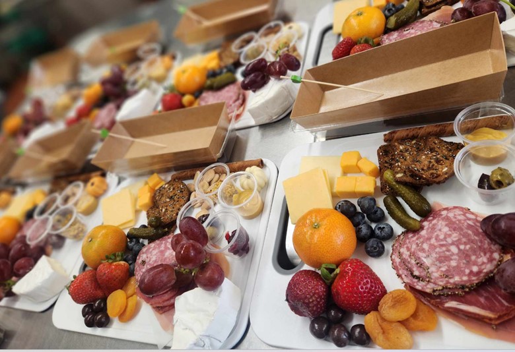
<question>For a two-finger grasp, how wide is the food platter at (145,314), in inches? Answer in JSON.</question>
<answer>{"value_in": 10.2}</answer>
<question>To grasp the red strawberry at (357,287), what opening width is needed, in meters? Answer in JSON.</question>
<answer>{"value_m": 0.045}</answer>
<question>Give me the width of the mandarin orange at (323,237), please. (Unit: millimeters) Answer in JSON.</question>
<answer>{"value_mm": 60}</answer>
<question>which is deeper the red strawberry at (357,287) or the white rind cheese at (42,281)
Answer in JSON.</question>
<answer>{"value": "white rind cheese"}</answer>
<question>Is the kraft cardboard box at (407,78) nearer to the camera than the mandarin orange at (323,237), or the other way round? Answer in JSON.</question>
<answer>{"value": "mandarin orange"}</answer>
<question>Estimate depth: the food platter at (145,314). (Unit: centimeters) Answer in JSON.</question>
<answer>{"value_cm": 51.0}</answer>
